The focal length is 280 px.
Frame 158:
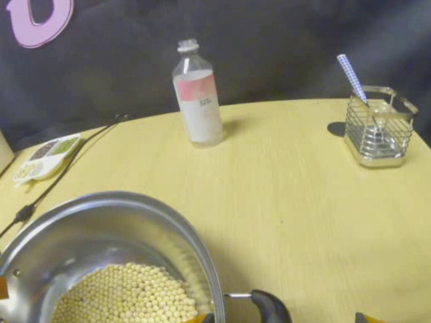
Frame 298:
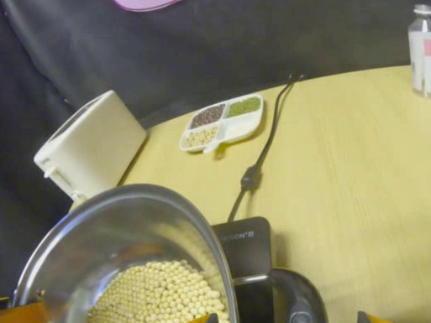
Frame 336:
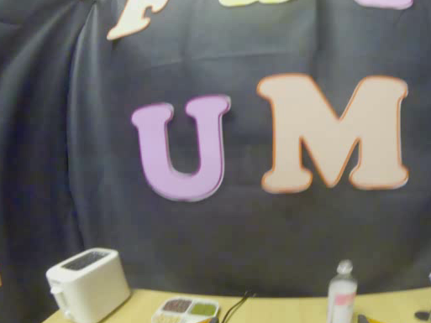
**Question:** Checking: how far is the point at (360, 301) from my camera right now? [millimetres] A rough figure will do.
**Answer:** 544

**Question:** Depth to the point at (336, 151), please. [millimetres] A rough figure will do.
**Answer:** 592

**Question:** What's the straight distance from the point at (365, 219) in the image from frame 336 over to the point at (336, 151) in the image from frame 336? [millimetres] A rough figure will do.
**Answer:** 214

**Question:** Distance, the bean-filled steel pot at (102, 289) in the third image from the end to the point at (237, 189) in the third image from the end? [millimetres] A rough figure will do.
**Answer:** 213

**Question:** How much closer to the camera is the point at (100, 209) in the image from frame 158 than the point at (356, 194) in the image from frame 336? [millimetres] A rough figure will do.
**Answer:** 343

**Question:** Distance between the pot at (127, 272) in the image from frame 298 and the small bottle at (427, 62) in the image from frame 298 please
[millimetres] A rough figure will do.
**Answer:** 533

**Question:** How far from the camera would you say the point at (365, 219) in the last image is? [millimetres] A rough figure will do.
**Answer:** 581

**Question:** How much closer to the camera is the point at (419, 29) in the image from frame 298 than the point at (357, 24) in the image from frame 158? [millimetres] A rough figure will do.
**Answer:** 129

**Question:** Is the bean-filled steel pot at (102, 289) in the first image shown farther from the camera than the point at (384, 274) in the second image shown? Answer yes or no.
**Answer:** yes

